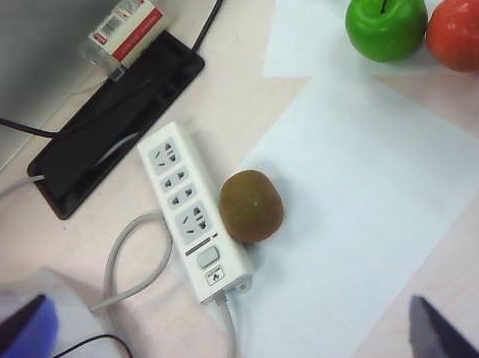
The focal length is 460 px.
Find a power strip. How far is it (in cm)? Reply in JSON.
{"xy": [218, 264], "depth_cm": 44.3}
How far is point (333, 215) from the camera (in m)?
0.459
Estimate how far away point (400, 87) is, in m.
0.487
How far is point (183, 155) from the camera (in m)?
0.506
